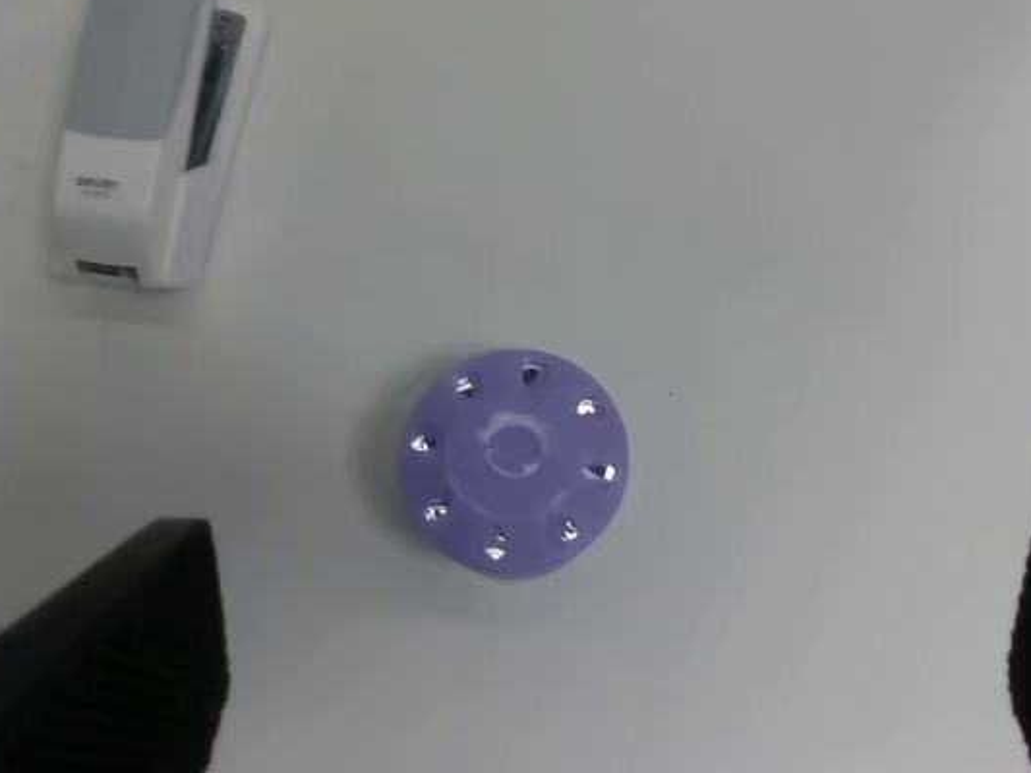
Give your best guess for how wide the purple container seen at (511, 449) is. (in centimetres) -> 7.4 centimetres
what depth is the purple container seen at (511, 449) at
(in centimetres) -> 38.4 centimetres
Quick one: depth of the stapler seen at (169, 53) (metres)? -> 0.421 metres
